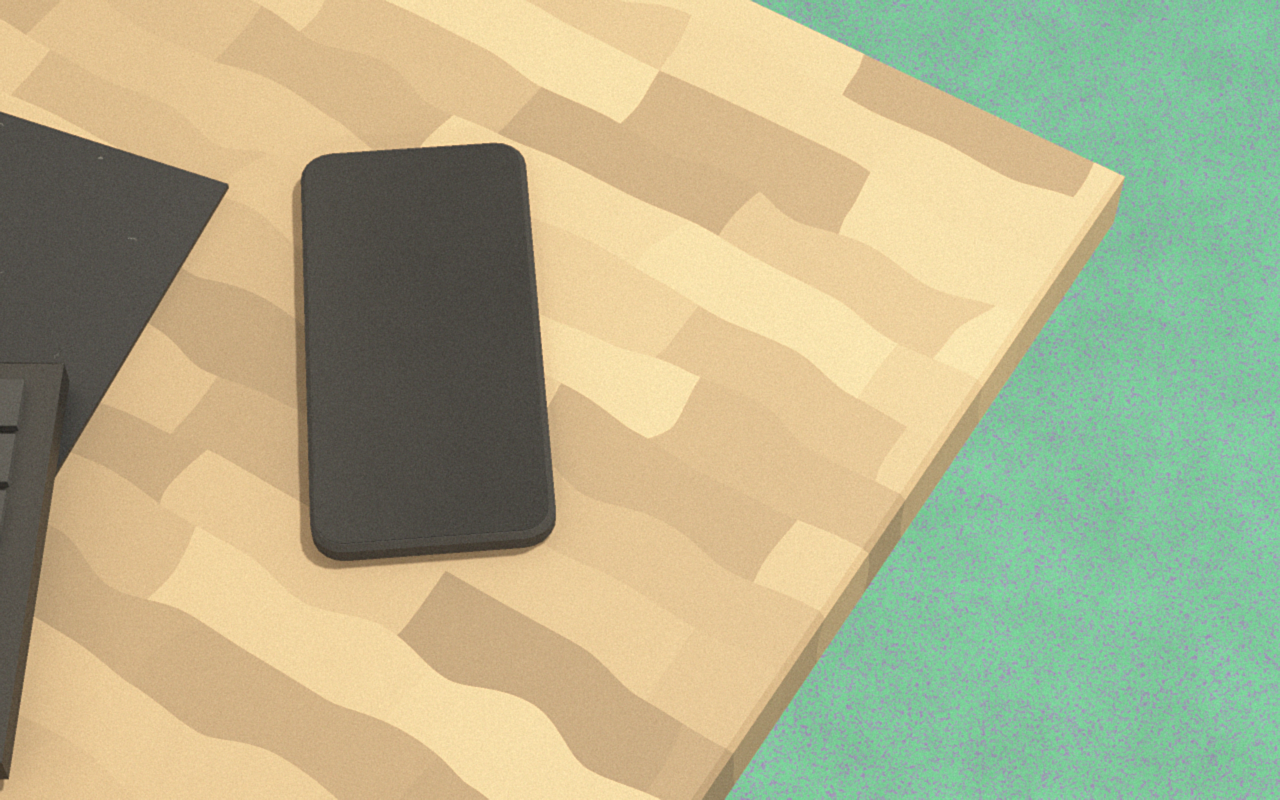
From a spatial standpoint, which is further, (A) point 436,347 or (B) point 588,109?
(B) point 588,109

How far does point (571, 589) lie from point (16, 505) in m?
0.159

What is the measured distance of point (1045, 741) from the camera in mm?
1701

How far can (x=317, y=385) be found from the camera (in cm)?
79.8

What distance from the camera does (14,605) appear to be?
747 mm

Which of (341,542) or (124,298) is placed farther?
(124,298)

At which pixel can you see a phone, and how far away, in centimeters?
(423, 354), 80.5 centimeters

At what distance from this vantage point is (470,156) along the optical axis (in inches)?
33.33

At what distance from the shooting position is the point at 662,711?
748 mm

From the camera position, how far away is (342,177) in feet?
2.762

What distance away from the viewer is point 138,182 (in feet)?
2.782

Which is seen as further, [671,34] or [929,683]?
[929,683]

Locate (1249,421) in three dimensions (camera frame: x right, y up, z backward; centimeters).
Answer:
(41.4, -1.5, -183.6)

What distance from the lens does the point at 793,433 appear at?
0.800 m

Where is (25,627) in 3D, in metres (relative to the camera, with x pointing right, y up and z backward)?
(-0.170, -0.063, -0.749)

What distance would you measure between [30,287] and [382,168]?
0.114m

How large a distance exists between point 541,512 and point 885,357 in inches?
4.68

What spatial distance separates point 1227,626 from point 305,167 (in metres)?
1.047
